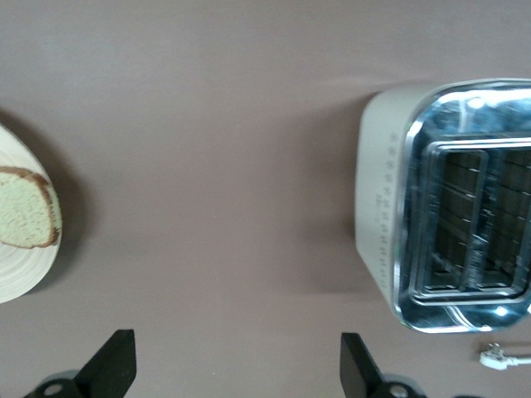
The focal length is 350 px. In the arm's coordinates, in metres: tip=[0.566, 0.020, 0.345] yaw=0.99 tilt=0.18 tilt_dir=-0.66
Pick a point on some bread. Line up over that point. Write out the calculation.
Bread: pixel (15, 204)
Going straight down, the gripper lands at: (257, 184)
Offset right in the image: about -0.316 m
Offset up in the image: about -0.014 m
Image right, in the arm's axes = (cos(yaw), sin(yaw)) = (cos(0.99), sin(0.99)) = (0.549, 0.836)
Image up, in the arm's axes = (-sin(yaw), cos(yaw)) = (-0.836, 0.549)
Move = offset right * image right + offset up * image up = -0.316 * (0.549, 0.836) + (-0.014) * (-0.836, 0.549) = (-0.162, -0.272) m
New position = tip + move = (0.566, 0.020) + (-0.162, -0.272) = (0.404, -0.252) m
Distance to move = sqrt((-0.162)^2 + (-0.272)^2) = 0.317 m
Lined up to begin with (within 0.02 m)? 0.317 >= 0.02, so no
